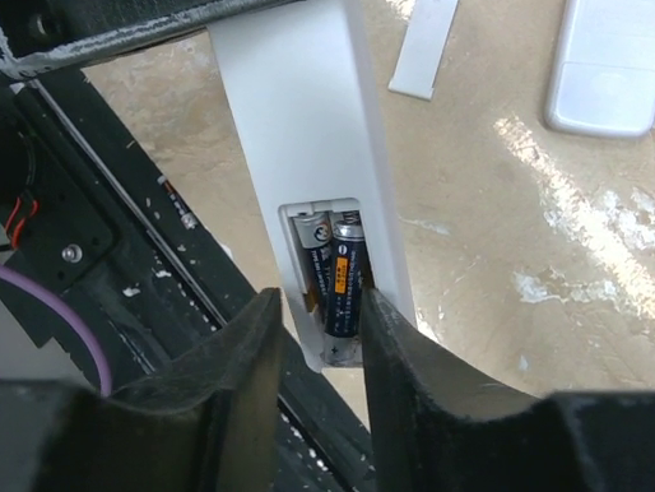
Operator: Distance of the spot at (362, 328) from the lens?
Robot: 146 mm
Operator: How much distance separates the camera from the spot at (468, 337)?
Robot: 313 mm
Operator: Which has the lower depth value, the spot at (432, 117) or the spot at (112, 54)?
Robot: the spot at (112, 54)
Operator: checking depth order, the spot at (168, 393) or the spot at (595, 370) nearer the camera?
Robot: the spot at (168, 393)
Operator: Could you estimate how far the spot at (637, 176) is from the camera?
Robot: 279 mm
